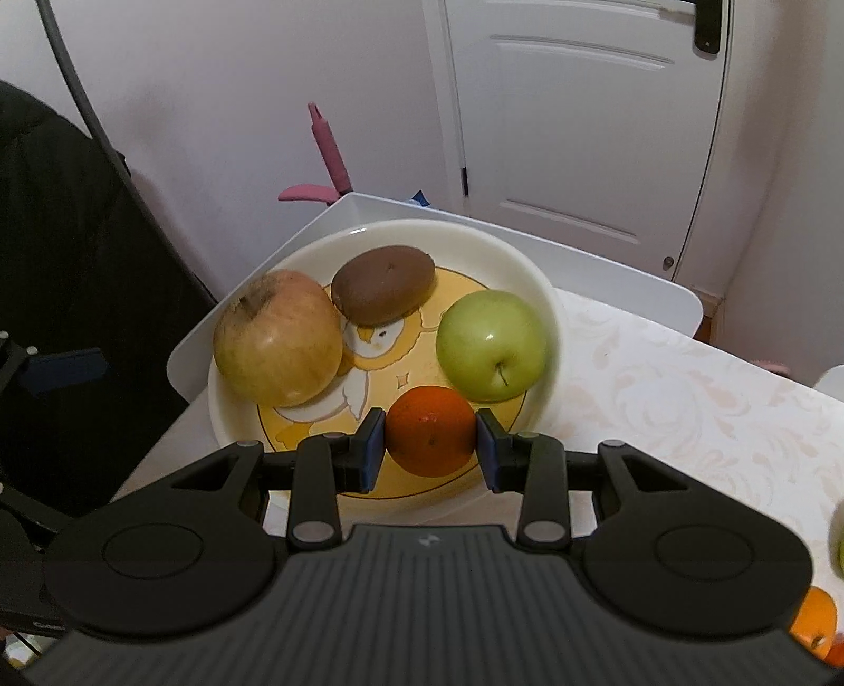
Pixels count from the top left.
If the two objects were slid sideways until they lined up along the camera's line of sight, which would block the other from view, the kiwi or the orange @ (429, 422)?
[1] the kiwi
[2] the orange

[2]

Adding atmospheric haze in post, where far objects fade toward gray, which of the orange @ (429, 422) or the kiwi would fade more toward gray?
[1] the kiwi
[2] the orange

[1]

